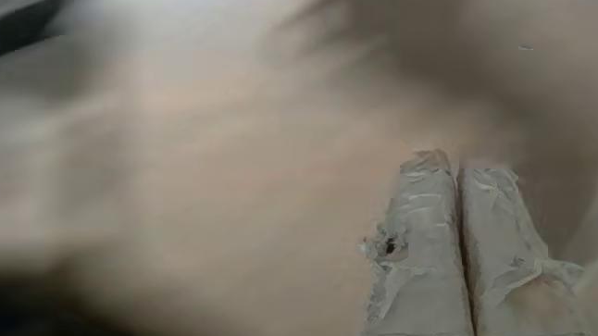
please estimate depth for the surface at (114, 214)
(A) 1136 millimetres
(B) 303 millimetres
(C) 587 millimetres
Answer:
C
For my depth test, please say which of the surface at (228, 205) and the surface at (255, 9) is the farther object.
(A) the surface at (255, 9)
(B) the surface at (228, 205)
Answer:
B
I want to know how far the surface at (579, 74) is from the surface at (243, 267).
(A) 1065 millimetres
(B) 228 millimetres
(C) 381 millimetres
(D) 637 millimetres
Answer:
C
